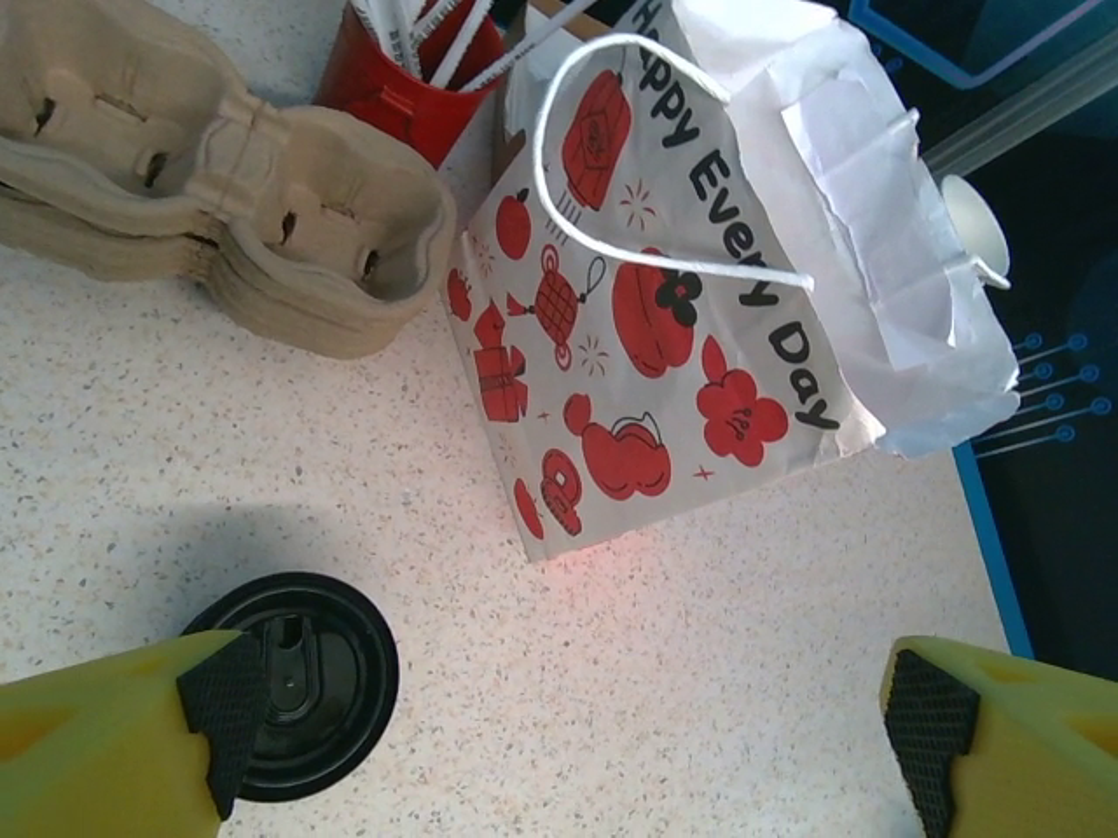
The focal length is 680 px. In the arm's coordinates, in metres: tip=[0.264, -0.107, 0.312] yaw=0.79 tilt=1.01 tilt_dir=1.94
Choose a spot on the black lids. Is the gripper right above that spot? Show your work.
Black lids: pixel (297, 683)
Spot straight below the gripper: (227, 696)
Error right in the image ≈ 0.021 m
Error up in the image ≈ 0.005 m
Image right, in the arm's axes = (cos(yaw), sin(yaw)) = (cos(0.79), sin(0.79)) = (0.704, 0.710)
Image up, in the arm's axes = (-sin(yaw), cos(yaw)) = (-0.710, 0.704)
Move = error right × image right + error up × image up = 0.021 × (0.704, 0.710) + 0.005 × (-0.710, 0.704) = (0.011, 0.018) m
Goal = tip + move = (0.264, -0.107) + (0.011, 0.018) = (0.275, -0.089) m
Distance to move = √(0.011² + 0.018²) = 0.021 m
Lined up (within 0.02 m)? 0.021 ≥ 0.02, so no
